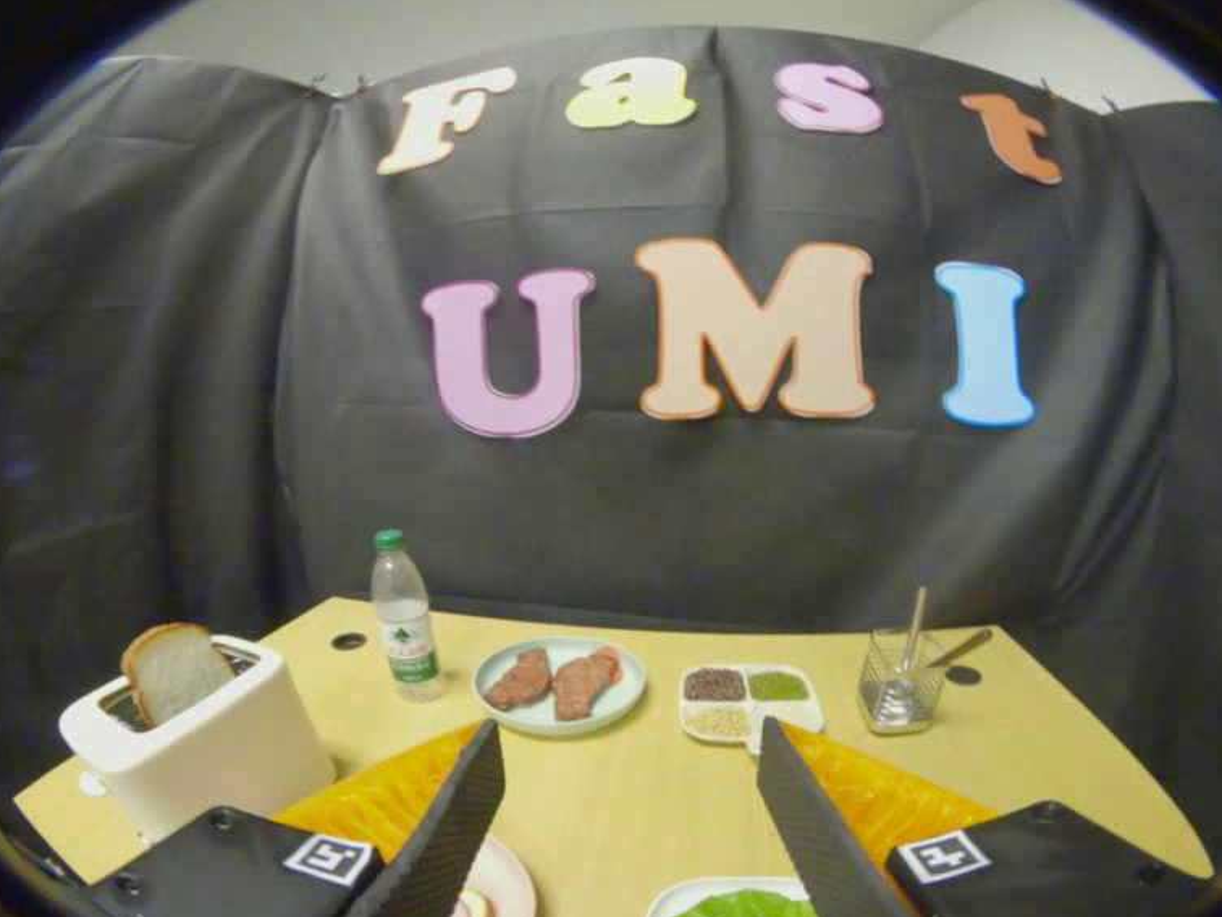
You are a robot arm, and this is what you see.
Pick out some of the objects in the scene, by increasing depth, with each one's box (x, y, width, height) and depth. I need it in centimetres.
clear glass cup: [858, 629, 88, 105], 50.3 cm
clear plastic bottle: [370, 529, 71, 173], 52.0 cm
white round plate: [474, 637, 173, 99], 55.9 cm
cooked meat steak: [553, 647, 68, 74], 58.5 cm
cooked meat steak: [485, 647, 66, 63], 59.5 cm
colorful foam letter: [936, 262, 100, 163], 73.7 cm
colorful foam letter: [634, 238, 240, 182], 75.3 cm
colorful foam letter: [422, 268, 173, 170], 82.1 cm

